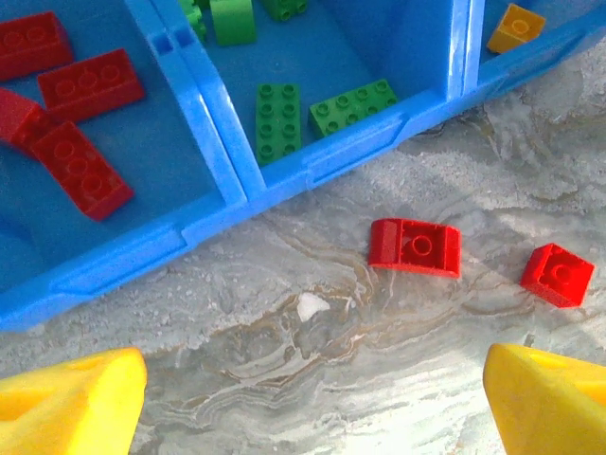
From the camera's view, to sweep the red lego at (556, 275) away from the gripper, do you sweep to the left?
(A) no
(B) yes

(A) no

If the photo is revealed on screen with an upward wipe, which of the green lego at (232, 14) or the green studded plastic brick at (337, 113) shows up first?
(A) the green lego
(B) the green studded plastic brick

(B) the green studded plastic brick

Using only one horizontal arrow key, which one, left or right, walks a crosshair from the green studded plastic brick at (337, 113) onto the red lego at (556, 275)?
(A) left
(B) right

(B) right

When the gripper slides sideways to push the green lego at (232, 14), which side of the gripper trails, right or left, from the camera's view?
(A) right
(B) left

(A) right

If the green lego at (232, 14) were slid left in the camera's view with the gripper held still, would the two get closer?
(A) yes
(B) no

(B) no

